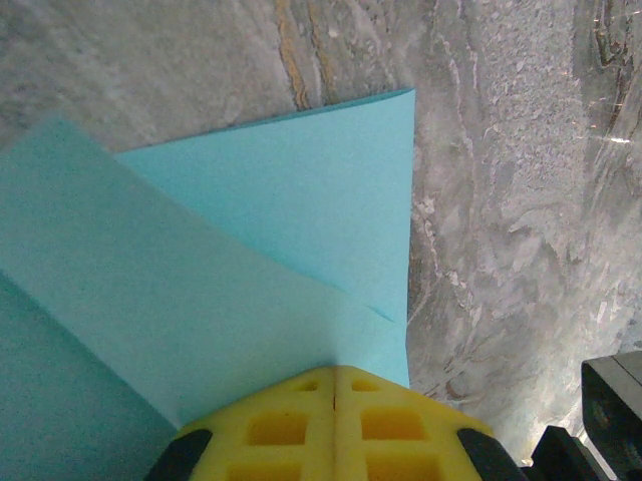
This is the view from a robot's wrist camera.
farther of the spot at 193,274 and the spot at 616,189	The spot at 616,189
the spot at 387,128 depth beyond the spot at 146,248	24 mm
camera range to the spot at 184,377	64 mm
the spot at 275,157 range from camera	62 mm
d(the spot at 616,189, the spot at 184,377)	257 mm
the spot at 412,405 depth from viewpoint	71 mm
